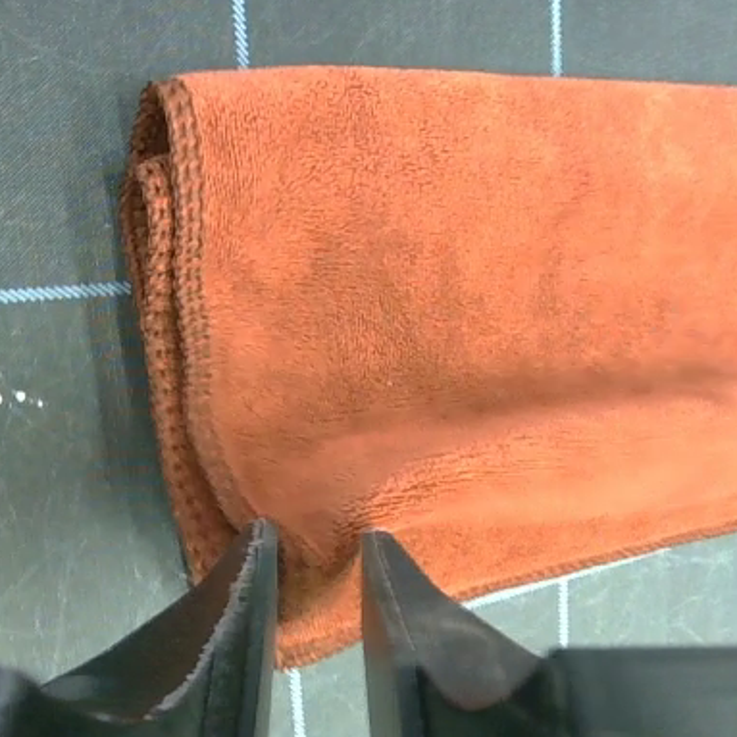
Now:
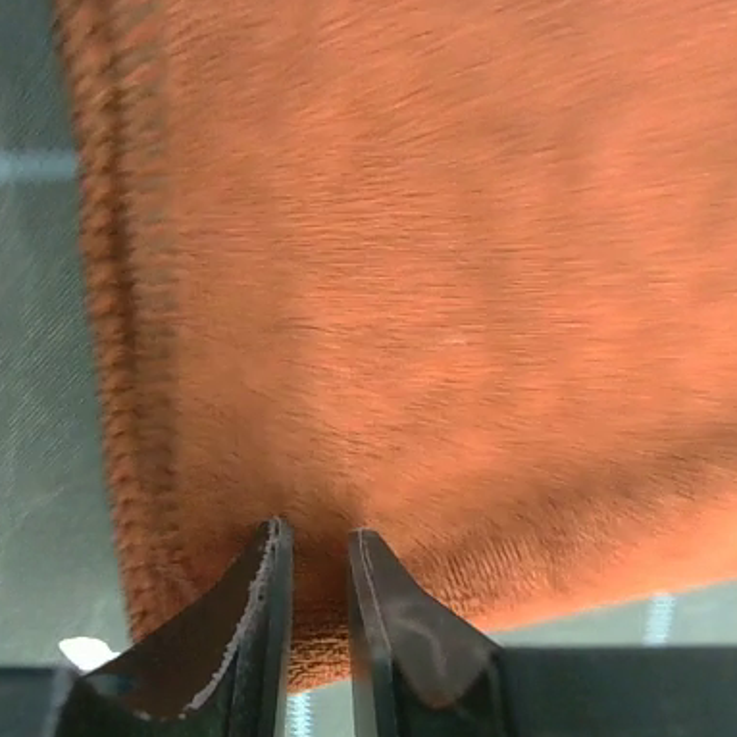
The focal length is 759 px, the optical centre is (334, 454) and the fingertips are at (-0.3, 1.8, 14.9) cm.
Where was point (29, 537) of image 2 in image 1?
[89, 562]
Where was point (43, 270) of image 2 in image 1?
[100, 363]
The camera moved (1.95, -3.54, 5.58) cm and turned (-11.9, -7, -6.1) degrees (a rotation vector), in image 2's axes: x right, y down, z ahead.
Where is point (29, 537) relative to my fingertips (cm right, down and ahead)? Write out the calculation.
In image 1: (89, 562)
Lens distortion: small
Without the rotation = (89, 562) rotated by (11.9, 7, 6.1) degrees = (188, 382)
Parallax in x = 188 - 29 = 159 px
Pixels from centre = 188 - 334 = -146 px
Depth = (focal length * move right - pixels from centre * move ahead) / parallax = (759 * 1.95 - (-146) * 5.58) / 159 = (1480.05 - (-814.68)) / 159 = 2294.73 / 159 = 14.4 cm
Right of the camera = (x - centre x) * depth / focal length = (29 - 334) * 14.4 / 759 = -5.8 cm
Down from the camera = (y - centre y) * depth / focal length = (537 - 454) * 14.4 / 759 = 1.6 cm
Offset = (right, down, depth) - fingertips = (-5.8, 1.6, 14.4) - (-0.3, 1.8, 14.9) = (-5.5, -0.2, -0.5) cm
Between the fingers? no
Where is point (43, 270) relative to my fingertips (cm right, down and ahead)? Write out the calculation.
In image 1: (100, 363)
Lens distortion: small
Without the rotation = (100, 363) rotated by (11.9, 7, 6.1) degrees = (209, 181)
Parallax in x = 209 - 43 = 166 px
Pixels from centre = 209 - 334 = -125 px
Depth = (focal length * move right - pixels from centre * move ahead) / parallax = (759 * 1.95 - (-125) * 5.58) / 166 = (1480.05 - (-697.5)) / 166 = 2177.55 / 166 = 13.1 cm
Right of the camera = (x - centre x) * depth / focal length = (43 - 334) * 13.1 / 759 = -5.0 cm
Down from the camera = (y - centre y) * depth / focal length = (270 - 454) * 13.1 / 759 = -3.2 cm
Offset = (right, down, depth) - fingertips = (-5.0, -3.2, 13.1) - (-0.3, 1.8, 14.9) = (-4.7, -5.0, -1.8) cm
Between the fingers? no
